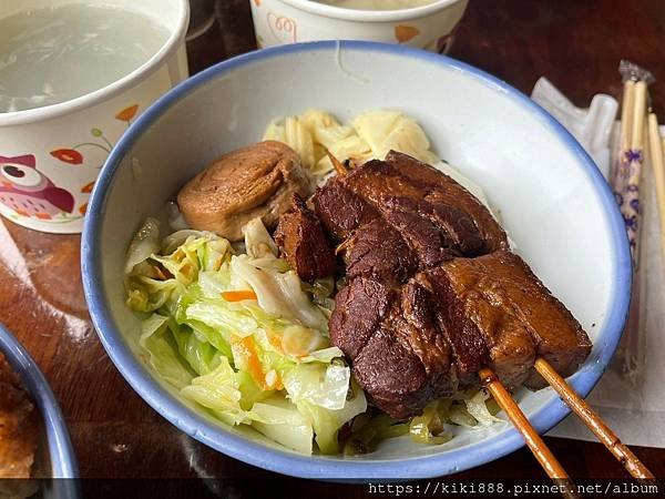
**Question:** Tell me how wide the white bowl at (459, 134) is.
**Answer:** About 7.3 inches, judging by the image.

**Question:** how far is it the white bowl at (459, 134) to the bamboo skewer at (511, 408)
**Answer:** It comes to 5.3 inches.

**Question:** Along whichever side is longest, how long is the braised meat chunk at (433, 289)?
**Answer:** around 3.4 inches

